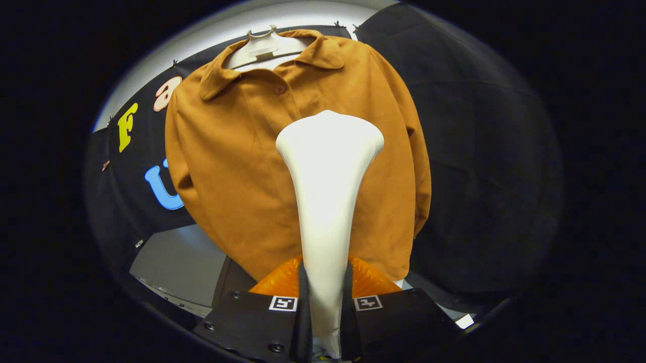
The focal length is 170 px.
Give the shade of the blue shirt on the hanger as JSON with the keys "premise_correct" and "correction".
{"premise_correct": false, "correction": "The shirt on the hanger is not blue; it is an orange-brown colour."}
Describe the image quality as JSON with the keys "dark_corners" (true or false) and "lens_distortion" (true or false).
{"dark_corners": true, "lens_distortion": true}
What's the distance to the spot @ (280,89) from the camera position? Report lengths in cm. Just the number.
18.1
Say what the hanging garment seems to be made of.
It seems to be made of woven fabric.
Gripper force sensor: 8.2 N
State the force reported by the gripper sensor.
8.2 N
